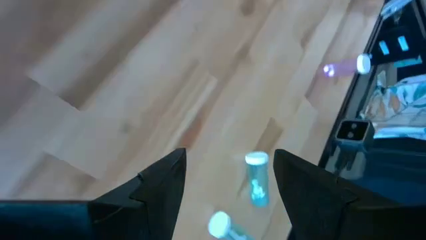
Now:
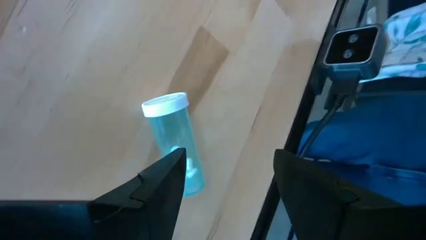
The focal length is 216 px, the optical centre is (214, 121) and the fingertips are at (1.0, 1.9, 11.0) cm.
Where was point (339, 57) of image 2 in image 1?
[345, 136]
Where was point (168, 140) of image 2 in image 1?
[251, 176]
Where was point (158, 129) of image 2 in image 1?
[249, 171]
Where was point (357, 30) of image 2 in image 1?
[356, 121]
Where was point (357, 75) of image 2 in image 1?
[356, 149]
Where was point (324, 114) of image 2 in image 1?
[334, 169]
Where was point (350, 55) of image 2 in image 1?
[351, 136]
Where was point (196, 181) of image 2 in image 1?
[265, 199]
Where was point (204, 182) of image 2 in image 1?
[269, 200]
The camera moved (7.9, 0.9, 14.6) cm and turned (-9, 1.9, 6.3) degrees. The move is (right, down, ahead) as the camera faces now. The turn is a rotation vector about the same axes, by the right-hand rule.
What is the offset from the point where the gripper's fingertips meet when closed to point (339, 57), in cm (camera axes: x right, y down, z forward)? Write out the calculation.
Same point in image 1: (345, 136)
Lens distortion: small
Corrected for the turn = (345, 136) rotated by (9, -1.9, -6.3) degrees = (335, 88)
Parallax in y = 88 - 57 = 31 px
Pixels from centre = 88 - 121 = -33 px
Depth = (focal length · move down - pixels from centre · move ahead) / parallax = (216 · 0.9 - (-33) · 14.6) / 31 = (194.4 - (-481.8)) / 31 = 676.2 / 31 = 21.8 cm
Right of the camera = (x - centre x) · depth / focal length = (339 - 214) · 21.8 / 216 = 12.6 cm
Down from the camera = (y - centre y) · depth / focal length = (57 - 121) · 21.8 / 216 = -6.5 cm
From the fingertips = (right, down, depth) - fingertips = (12.6, -6.5, 21.8) - (1.0, 1.9, 11.0) = (11.6, -8.4, 10.8) cm
Would the fingertips close on that exact spot? no
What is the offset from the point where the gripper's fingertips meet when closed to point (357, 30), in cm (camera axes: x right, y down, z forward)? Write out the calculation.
Same point in image 1: (356, 121)
Lens distortion: small
Corrected for the turn = (356, 121) rotated by (9, -1.9, -6.3) degrees = (346, 72)
Parallax in y = 72 - 30 = 42 px
Pixels from centre = 72 - 121 = -49 px
Depth = (focal length · move down - pixels from centre · move ahead) / parallax = (216 · 0.9 - (-49) · 14.6) / 42 = (194.4 - (-715.4)) / 42 = 909.8 / 42 = 21.7 cm
Right of the camera ≈ 14.6 cm
Down from the camera ≈ -9.2 cm
From the fingertips = (right, down, depth) - fingertips = (14.6, -9.2, 21.7) - (1.0, 1.9, 11.0) = (13.6, -11.1, 10.7) cm
Would the fingertips close on that exact spot? no
